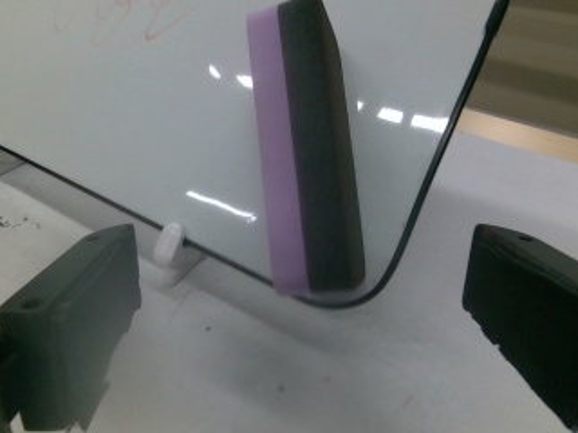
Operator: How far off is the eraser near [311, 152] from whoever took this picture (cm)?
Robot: approximately 13.8 cm
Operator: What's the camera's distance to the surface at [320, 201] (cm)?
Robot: approximately 13.7 cm
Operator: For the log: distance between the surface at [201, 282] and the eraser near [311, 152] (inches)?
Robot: approximately 4.4 in
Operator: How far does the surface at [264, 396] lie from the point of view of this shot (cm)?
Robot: approximately 17.2 cm
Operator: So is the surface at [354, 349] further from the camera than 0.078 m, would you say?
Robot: yes
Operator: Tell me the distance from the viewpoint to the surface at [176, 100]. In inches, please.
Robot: approximately 8.1 in
